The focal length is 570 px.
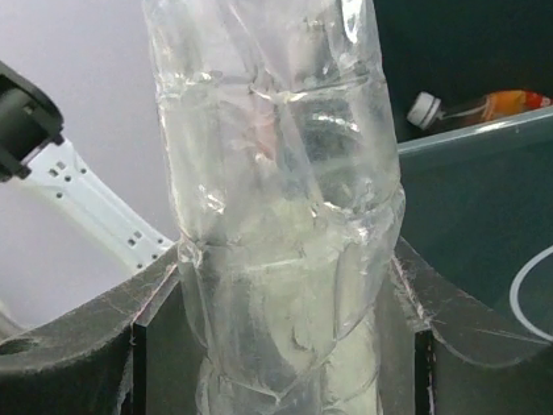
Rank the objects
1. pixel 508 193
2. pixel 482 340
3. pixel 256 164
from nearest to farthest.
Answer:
pixel 482 340, pixel 256 164, pixel 508 193

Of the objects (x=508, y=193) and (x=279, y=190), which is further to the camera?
(x=508, y=193)

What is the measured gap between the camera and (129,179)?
91.5cm

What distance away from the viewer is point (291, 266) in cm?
9.9

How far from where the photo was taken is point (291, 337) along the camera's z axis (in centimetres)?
10.3

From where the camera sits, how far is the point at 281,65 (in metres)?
0.094

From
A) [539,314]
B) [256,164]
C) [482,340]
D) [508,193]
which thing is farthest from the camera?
[539,314]

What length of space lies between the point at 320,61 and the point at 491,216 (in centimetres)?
22.6

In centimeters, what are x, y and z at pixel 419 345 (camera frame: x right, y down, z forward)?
(2.1, 2.0, 8.2)

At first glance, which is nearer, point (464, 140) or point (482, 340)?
point (482, 340)

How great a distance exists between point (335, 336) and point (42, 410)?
0.058 metres

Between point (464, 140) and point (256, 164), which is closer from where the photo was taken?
point (256, 164)

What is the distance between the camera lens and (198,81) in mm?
94

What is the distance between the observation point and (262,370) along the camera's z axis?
4.13 inches

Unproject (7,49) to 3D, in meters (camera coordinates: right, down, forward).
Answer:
(-0.360, -0.213, 0.780)

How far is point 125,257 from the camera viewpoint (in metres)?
0.620

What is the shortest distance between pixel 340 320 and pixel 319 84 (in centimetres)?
4.2

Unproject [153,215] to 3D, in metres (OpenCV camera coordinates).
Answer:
(-0.199, 0.011, 0.955)

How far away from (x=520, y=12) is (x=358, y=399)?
0.444 m

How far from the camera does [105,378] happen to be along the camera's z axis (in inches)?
2.91

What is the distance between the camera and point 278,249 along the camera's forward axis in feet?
0.322

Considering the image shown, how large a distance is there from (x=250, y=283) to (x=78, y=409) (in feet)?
0.130

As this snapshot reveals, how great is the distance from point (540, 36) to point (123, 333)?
1.599ft
